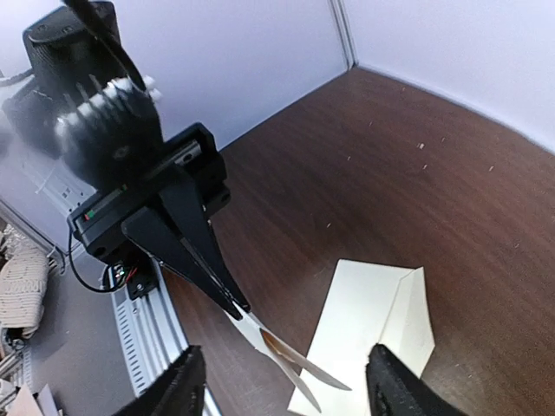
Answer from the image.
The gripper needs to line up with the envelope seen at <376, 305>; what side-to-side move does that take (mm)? right by 121
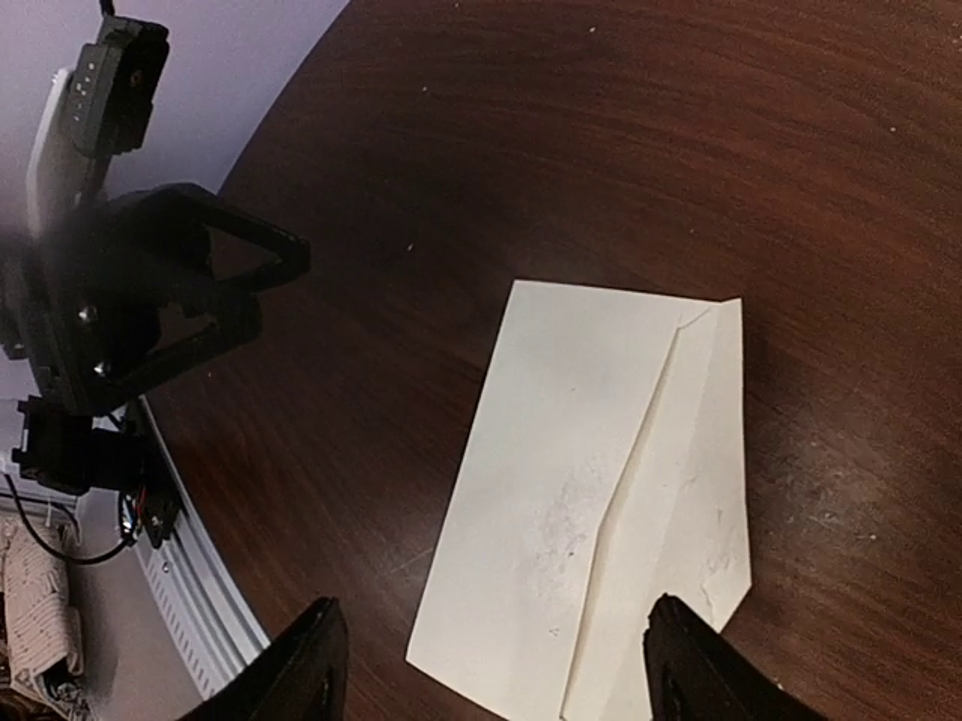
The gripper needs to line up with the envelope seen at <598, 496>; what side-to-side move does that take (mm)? right by 48
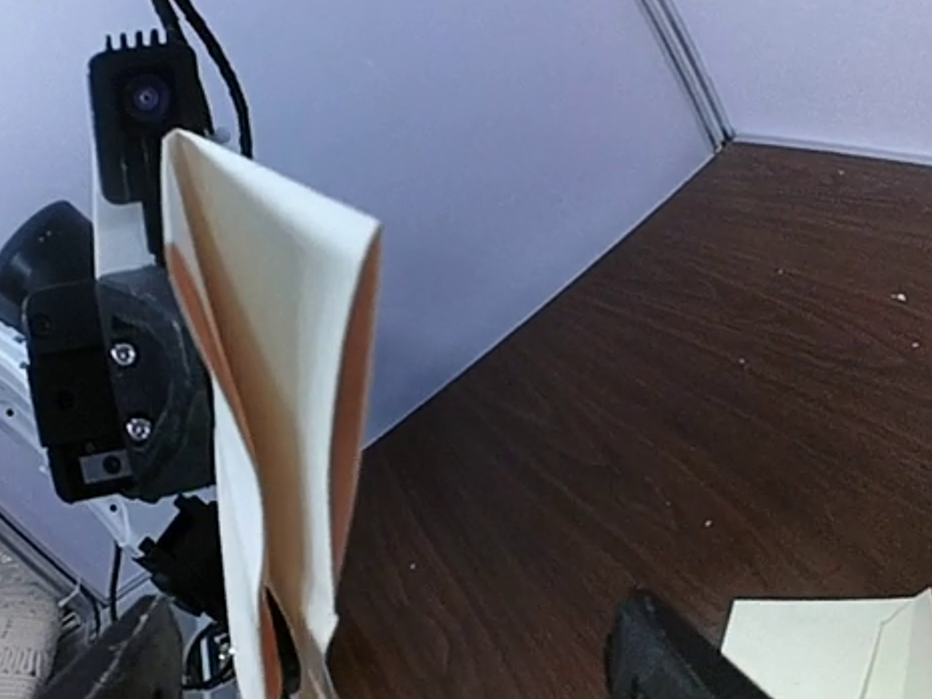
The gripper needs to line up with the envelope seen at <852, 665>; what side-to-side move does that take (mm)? right by 242
